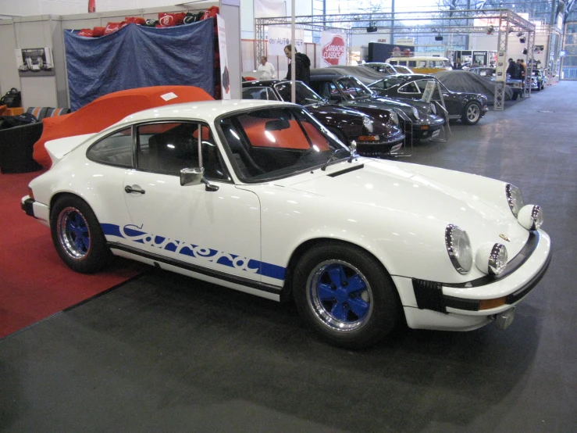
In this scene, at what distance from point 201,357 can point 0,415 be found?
102 centimetres

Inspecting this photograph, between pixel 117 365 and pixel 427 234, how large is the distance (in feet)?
6.09

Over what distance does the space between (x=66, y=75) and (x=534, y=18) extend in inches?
1675

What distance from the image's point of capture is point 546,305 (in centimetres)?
357

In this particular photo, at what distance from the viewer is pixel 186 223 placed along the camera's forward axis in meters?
3.40

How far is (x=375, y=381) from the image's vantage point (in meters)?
2.71

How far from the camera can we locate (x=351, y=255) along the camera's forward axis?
9.16 ft

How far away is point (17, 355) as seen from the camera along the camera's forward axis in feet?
9.95

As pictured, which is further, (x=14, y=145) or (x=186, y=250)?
(x=14, y=145)

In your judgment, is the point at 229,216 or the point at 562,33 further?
the point at 562,33

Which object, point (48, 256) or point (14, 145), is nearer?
point (48, 256)

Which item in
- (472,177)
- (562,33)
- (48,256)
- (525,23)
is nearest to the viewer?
(472,177)

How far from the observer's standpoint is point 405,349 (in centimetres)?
300

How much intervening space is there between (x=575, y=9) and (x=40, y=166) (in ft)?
157

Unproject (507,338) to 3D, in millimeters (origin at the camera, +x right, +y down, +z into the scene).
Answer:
(1334, 741, 3135)

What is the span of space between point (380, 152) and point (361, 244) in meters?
6.08

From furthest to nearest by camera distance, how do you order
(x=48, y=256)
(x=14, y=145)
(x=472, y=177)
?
(x=14, y=145) > (x=48, y=256) > (x=472, y=177)

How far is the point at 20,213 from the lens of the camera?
6.04 m

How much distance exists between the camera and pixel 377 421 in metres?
2.40

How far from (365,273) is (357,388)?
1.95ft

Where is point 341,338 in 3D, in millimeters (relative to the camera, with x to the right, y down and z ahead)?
(306, 699, 2957)

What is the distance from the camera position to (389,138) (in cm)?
866

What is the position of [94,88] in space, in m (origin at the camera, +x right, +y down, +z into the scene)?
(-3.57, -2.34, 9.42)
